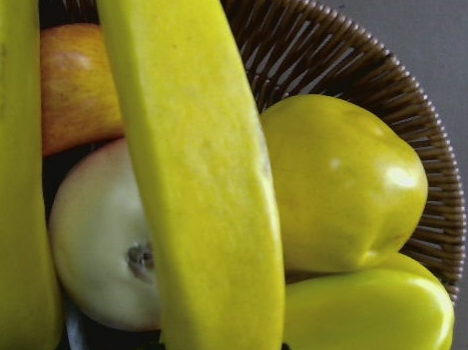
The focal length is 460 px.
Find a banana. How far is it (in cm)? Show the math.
Position in the image: (186, 102)
Opposite edges: (128, 143), (258, 118)
Size in pixels = √((258 - 128)² + (143 - 118)²) = 132 px
Actual size ≈ 3.4 cm
Distance = focal length × actual size / size in pixels = 460 × 3.4 / 132 = 11.8 cm
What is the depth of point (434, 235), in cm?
20.8
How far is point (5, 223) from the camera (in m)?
0.147
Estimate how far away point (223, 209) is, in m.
0.112
